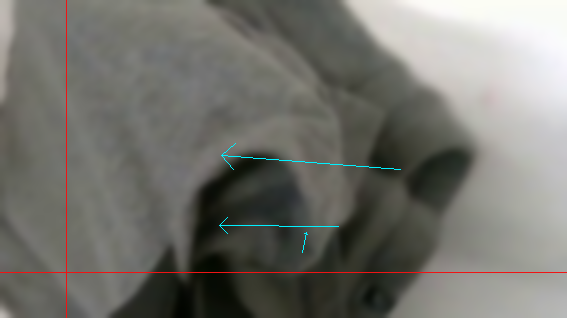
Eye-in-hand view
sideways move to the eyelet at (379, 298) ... 3.0 inches to the right
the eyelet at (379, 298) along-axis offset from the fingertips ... 1.9 inches
